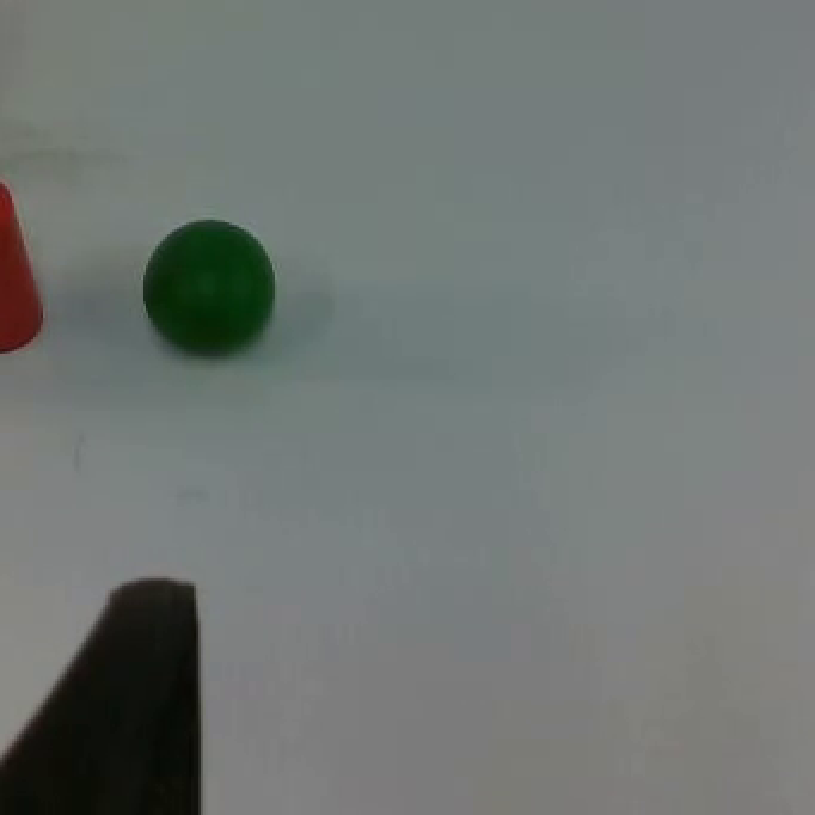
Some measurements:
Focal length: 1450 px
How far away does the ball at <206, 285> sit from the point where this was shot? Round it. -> 46 cm
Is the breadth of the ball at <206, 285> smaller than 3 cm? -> No
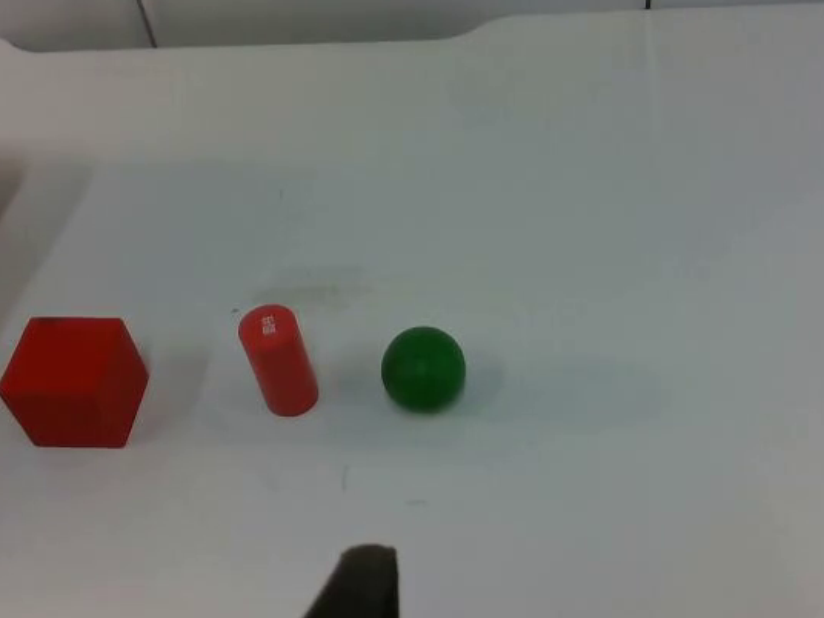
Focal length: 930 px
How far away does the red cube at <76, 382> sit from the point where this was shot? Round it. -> 46 cm
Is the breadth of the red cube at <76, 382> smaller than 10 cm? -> Yes
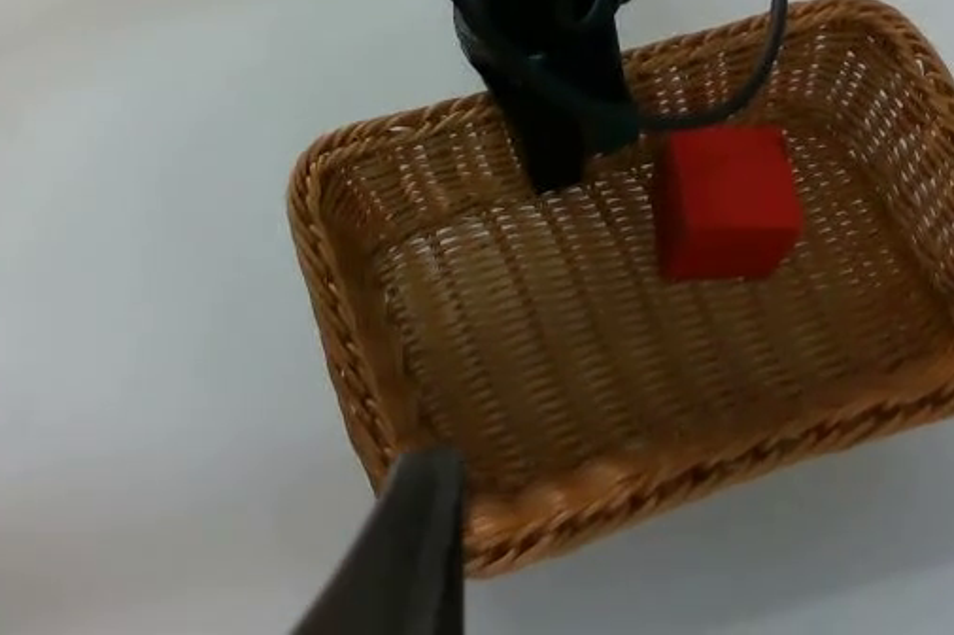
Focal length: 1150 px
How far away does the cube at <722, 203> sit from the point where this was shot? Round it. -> 47 cm
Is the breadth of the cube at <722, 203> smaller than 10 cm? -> Yes
